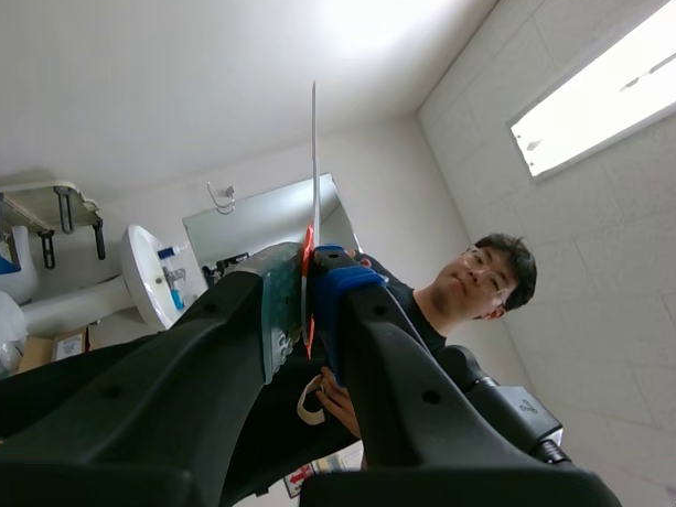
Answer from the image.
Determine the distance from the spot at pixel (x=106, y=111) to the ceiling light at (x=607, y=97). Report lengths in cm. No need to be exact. 190 cm
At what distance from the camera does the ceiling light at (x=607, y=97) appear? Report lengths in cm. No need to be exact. 158 cm
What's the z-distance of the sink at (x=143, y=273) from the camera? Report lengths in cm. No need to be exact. 214 cm
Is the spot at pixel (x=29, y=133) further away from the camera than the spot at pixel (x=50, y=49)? yes
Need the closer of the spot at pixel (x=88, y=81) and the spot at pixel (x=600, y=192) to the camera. the spot at pixel (x=88, y=81)
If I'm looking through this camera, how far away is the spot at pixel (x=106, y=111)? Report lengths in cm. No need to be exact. 163 cm
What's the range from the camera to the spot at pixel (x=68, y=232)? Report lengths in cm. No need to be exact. 187 cm
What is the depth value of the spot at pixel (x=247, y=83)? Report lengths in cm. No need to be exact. 178 cm
